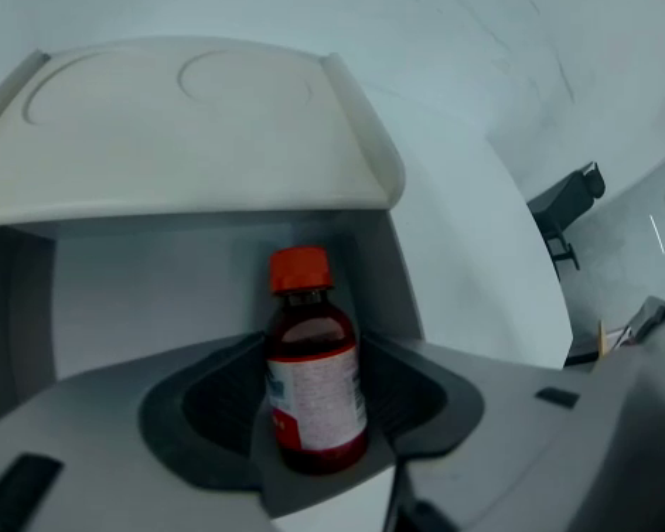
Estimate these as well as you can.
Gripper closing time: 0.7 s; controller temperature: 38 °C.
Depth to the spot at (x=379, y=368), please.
about 8.5 centimeters
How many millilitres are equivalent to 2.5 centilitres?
25 millilitres
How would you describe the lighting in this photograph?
Rather dim, with a cool bluish-green tint
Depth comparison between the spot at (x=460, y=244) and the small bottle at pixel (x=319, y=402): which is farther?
the spot at (x=460, y=244)
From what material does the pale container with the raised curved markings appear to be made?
Smooth, rigid plastic
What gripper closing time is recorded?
The recorded gripper closing time is 0.7 s.
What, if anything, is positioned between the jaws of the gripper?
A dark reddish-brown bottle with an orange-red cap is between the jaws.
